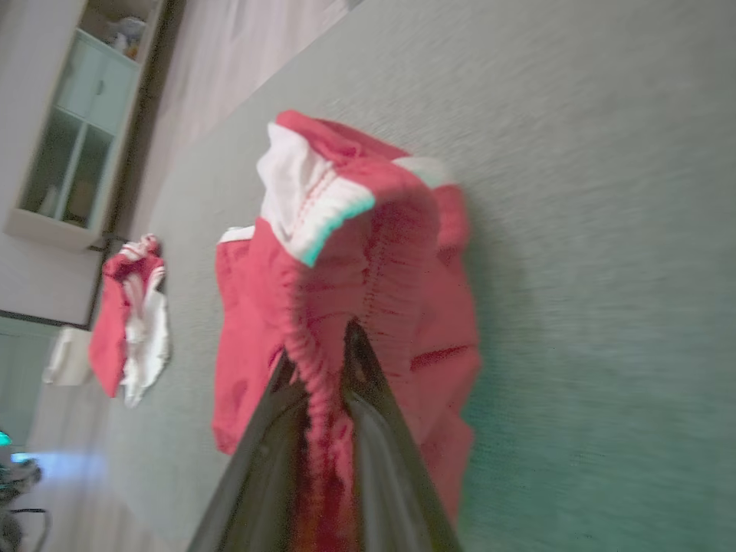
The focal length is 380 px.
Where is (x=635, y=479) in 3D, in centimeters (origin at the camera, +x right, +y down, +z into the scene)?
(8.3, 6.3, 11.9)

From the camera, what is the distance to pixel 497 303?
0.158 metres

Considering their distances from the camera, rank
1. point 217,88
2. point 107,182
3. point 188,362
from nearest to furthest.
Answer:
1. point 188,362
2. point 217,88
3. point 107,182

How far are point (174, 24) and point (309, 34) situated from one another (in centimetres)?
184.0

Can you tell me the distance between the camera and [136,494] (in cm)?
36.4

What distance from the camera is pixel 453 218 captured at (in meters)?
0.161

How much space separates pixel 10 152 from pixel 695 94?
253.0 centimetres

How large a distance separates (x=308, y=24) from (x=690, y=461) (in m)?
1.346

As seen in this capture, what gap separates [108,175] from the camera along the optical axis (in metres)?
1.824

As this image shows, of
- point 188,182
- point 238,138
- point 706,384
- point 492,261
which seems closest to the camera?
point 706,384

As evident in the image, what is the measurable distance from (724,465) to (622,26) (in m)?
0.155

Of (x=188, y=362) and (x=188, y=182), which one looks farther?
(x=188, y=182)

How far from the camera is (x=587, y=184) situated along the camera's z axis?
0.487ft

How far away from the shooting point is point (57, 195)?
168.8cm

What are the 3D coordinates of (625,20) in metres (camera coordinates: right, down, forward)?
(0.097, -0.097, 0.158)

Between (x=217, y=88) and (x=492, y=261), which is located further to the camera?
(x=217, y=88)

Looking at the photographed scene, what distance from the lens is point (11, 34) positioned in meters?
1.781

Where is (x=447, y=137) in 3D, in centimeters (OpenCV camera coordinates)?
(3.8, -6.7, 19.7)

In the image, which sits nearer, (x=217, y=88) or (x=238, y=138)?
(x=238, y=138)

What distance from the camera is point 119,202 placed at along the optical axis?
2207 mm

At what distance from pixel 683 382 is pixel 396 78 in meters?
0.206

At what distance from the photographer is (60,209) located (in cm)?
168.3

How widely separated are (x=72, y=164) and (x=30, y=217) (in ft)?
1.158
